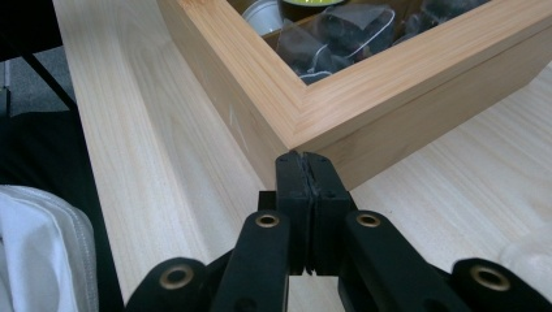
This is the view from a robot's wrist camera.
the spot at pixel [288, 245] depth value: 6.2 cm
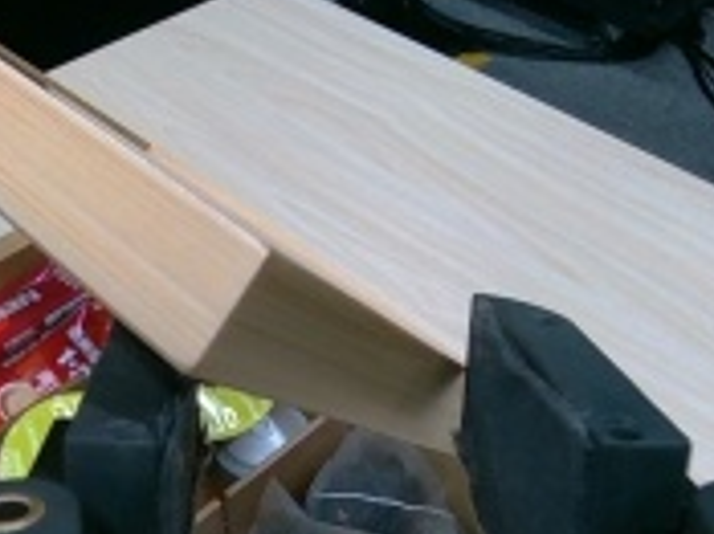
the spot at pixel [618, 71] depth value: 178.9 cm
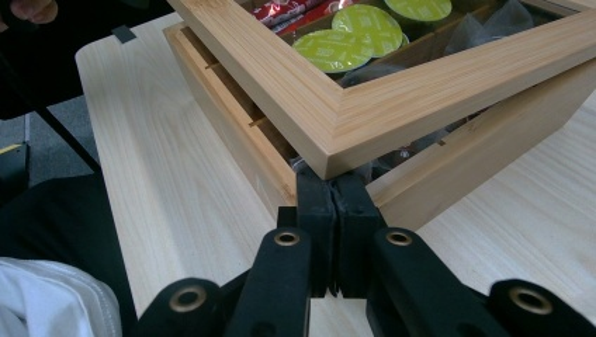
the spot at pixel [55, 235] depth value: 28.8 cm
